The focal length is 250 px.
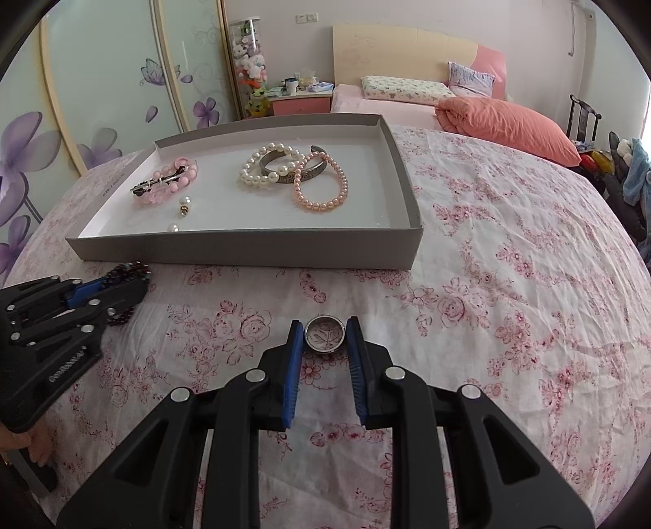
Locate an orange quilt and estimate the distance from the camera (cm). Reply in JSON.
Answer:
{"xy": [509, 122], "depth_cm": 71.8}

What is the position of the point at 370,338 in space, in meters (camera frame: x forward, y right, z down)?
(0.126, 0.024, 0.039)

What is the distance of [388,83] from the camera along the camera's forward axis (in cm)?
134.1

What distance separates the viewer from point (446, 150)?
0.869 ft

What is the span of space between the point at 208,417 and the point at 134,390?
9.6 centimetres

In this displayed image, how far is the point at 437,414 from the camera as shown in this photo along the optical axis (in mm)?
61

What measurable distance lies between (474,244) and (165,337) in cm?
22.0

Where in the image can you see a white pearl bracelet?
(265, 163)

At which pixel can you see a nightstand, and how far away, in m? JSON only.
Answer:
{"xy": [301, 100], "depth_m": 1.549}

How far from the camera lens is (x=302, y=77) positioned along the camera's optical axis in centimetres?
161.9

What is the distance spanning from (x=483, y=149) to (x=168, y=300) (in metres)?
0.401

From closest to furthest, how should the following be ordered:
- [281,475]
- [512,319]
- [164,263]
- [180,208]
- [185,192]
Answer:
[281,475], [512,319], [164,263], [180,208], [185,192]

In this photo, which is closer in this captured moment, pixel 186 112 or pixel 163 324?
pixel 163 324

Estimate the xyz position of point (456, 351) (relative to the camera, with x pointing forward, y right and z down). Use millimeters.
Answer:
(116, 70, 47)

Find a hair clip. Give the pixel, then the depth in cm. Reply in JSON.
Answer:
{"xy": [163, 183], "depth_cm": 22.1}

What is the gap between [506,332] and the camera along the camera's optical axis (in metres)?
0.118

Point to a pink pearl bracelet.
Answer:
(322, 183)

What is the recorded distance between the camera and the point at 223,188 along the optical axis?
22.2cm

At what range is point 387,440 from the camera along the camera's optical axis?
0.092 metres

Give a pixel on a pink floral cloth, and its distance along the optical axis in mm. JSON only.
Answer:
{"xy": [488, 285], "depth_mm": 140}

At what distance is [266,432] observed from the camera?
96 millimetres

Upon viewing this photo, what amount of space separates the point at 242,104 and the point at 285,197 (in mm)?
2248

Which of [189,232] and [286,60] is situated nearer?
[189,232]
